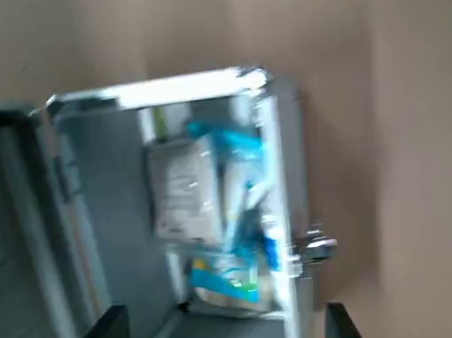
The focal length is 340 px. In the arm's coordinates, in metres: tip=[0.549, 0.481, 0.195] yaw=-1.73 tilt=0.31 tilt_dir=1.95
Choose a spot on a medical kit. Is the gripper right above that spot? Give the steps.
Medical kit: at (279, 241)
Going straight down, the gripper lands at: (293, 192)
Error right in the image: about 0.009 m, ignoring height (the point only appears left of the landing spot because of the viewpoint)
Error up in the image: about 0.001 m
Image right, in the arm's axes = (cos(yaw), sin(yaw)) = (cos(-1.73), sin(-1.73)) = (-0.159, -0.987)
Image up, in the arm's axes = (-sin(yaw), cos(yaw)) = (0.987, -0.159)
Move = error right * image right + error up * image up = 0.009 * (-0.159, -0.987) + 0.001 * (0.987, -0.159) = (0.000, -0.009) m
New position = tip + move = (0.549, 0.481) + (0.000, -0.009) = (0.549, 0.472) m
Distance to move = sqrt(0.000^2 + (-0.009)^2) = 0.009 m
Lined up (within 0.02 m)? 0.009 < 0.02, so yes
